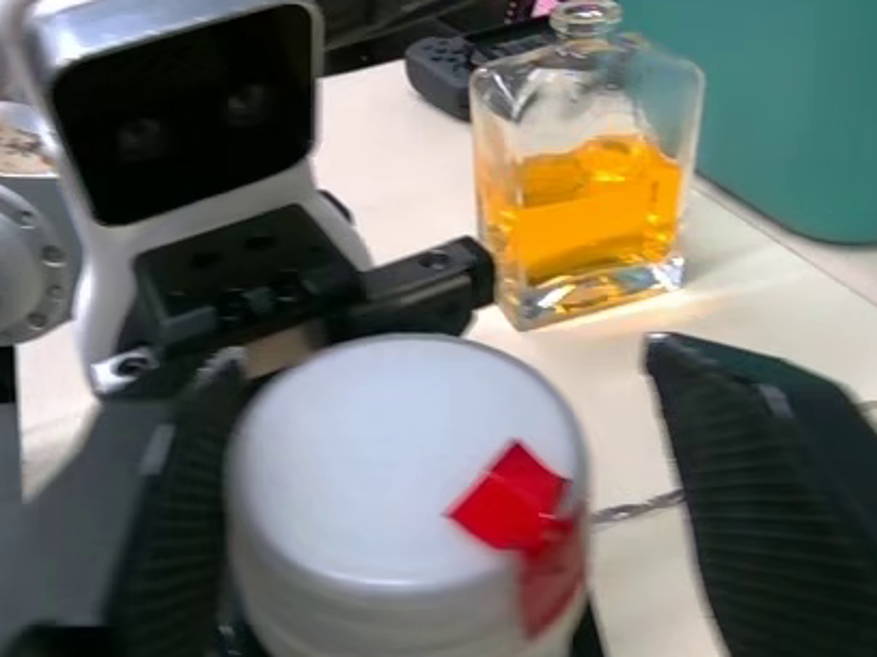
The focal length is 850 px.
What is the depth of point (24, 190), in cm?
21.9
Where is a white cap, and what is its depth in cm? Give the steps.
Location: (382, 606)
Edges: (231, 526), (585, 526)
Apparent size = 585 − 231 = 354 px
Actual size ≈ 3.7 cm
Depth = focal length × actual size ÷ apparent size = 850 × 3.7 ÷ 354 = 8.9 cm
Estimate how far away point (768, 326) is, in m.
0.396
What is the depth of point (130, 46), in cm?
11.4
